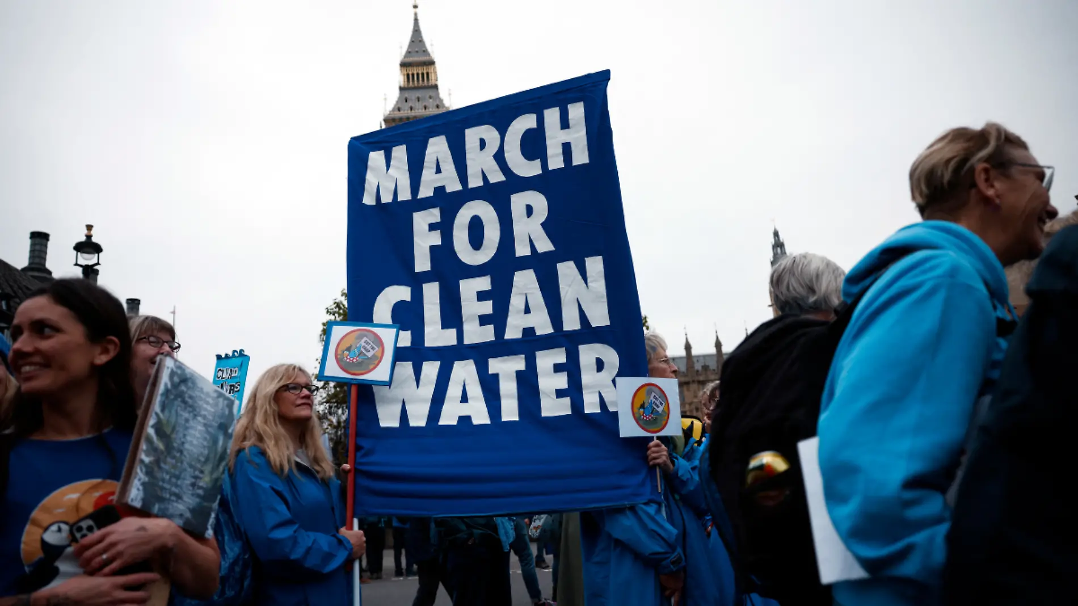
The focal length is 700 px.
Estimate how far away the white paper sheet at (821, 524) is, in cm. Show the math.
Endpoints: (798, 443), (848, 580)
Real size ~ 32.4 cm
Apparent size = sqrt((848 - 798)**2 + (580 - 443)**2) = 146 px
Distance from the camera = focal length * real size / apparent size = 700 * 32.4 / 146 = 155.3 cm
